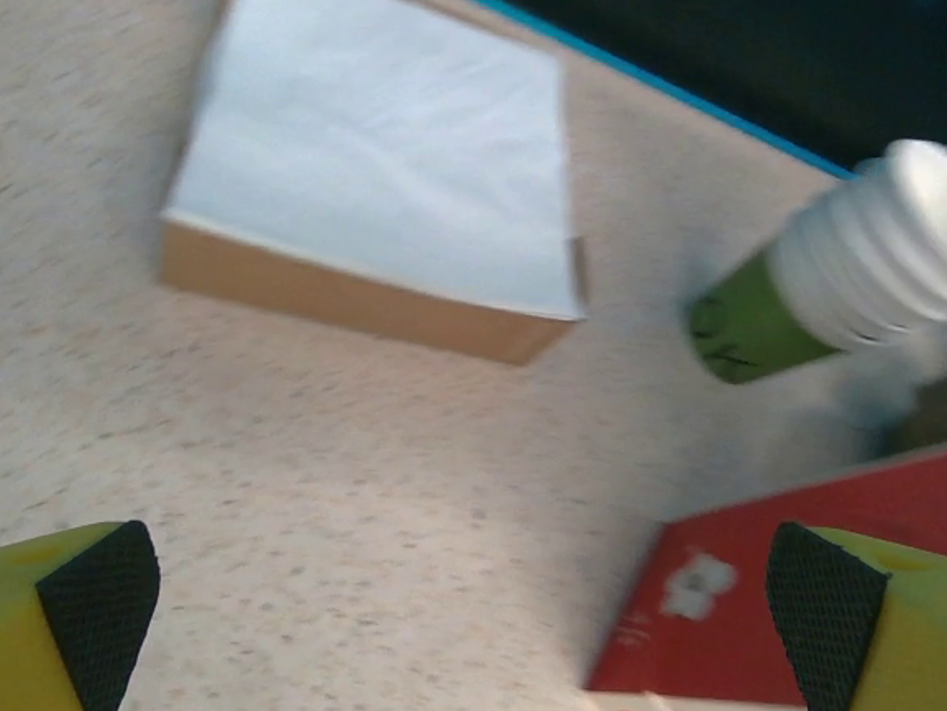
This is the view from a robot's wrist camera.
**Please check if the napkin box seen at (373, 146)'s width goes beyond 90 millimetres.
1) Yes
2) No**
1

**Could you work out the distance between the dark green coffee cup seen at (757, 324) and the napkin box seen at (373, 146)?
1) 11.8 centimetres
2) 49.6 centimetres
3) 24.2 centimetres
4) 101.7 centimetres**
3

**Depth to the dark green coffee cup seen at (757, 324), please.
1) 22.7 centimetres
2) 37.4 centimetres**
2

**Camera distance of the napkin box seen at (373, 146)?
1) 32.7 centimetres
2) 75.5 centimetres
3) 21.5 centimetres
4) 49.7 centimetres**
1

